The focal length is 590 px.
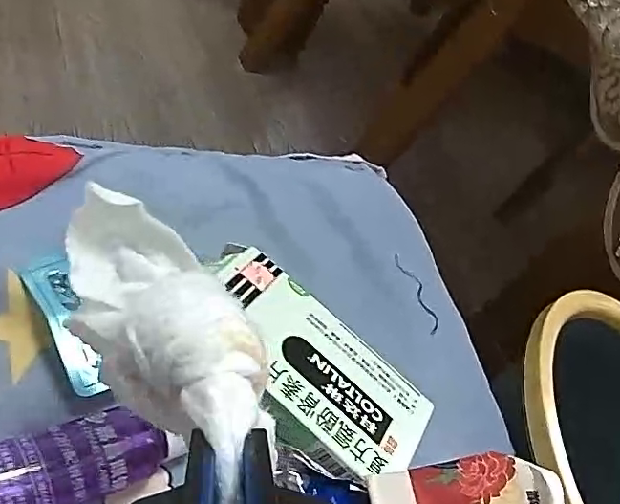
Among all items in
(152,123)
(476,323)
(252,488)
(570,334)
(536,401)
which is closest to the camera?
(252,488)

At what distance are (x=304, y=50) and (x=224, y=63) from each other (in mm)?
207

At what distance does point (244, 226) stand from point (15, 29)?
62.9 cm

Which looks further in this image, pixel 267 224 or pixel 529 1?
pixel 529 1

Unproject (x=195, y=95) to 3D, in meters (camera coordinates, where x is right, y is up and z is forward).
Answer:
(-0.157, 0.224, 0.802)

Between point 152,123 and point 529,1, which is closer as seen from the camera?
point 529,1

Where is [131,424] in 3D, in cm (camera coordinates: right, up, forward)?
(-6.7, -6.4, 20.7)

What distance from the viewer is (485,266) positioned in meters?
0.878

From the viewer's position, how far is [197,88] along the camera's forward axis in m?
0.815

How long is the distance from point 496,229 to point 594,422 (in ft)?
1.685

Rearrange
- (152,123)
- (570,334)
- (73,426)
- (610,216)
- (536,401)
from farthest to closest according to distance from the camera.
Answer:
(152,123) > (610,216) > (570,334) > (536,401) > (73,426)

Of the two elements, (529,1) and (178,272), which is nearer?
(178,272)

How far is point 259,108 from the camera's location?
852 mm

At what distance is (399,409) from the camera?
10.97 inches

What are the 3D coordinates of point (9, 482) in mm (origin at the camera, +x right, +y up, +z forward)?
(-100, -77, 168)

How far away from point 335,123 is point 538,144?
2.071 feet

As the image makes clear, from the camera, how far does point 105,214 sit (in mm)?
158

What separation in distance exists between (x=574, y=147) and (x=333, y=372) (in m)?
0.742

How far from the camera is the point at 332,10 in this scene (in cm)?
123.2

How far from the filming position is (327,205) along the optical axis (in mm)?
372

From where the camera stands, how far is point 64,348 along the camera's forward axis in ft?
0.719

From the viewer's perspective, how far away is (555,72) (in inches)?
70.18

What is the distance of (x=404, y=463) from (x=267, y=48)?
763 millimetres
